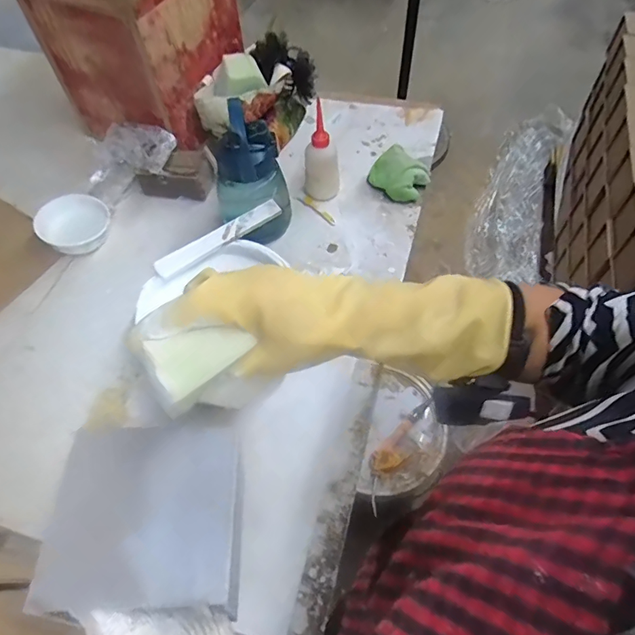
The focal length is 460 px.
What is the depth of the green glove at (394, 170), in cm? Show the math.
Opposite edges: (373, 164), (419, 197)
Real span ~ 10.2 cm
Span in pixels = sqrt((419 - 373)**2 + (197 - 164)**2) = 57 px
Depth = focal length * real span / span in pixels = 460 * 10.2 / 57 = 82.3 cm
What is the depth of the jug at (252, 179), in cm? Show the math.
Opposite edges: (240, 99), (258, 243)
Real span ~ 22.3 cm
Span in pixels = sqrt((258 - 240)**2 + (243 - 99)**2) = 145 px
Depth = focal length * real span / span in pixels = 460 * 22.3 / 145 = 70.7 cm
